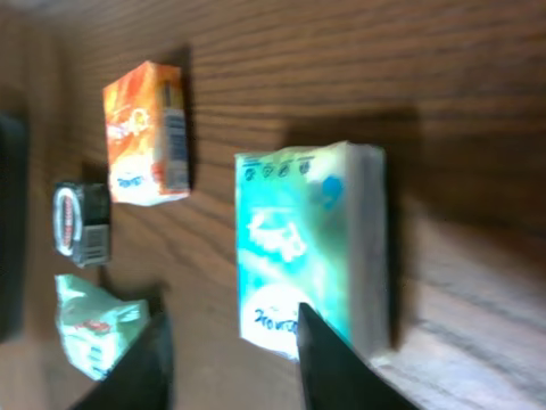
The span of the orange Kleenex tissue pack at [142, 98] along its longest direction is 0.075 m.
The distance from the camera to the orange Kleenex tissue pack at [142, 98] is 0.197 m.
